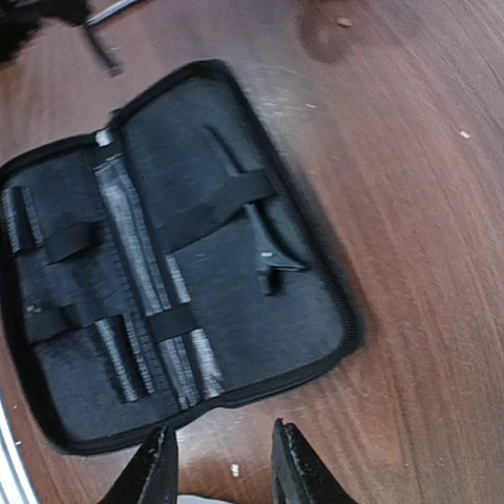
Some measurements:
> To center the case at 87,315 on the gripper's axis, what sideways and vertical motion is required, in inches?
3.4 in left, 1.5 in down
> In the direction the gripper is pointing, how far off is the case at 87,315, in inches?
approx. 4.7 in
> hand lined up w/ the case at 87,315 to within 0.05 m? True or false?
false
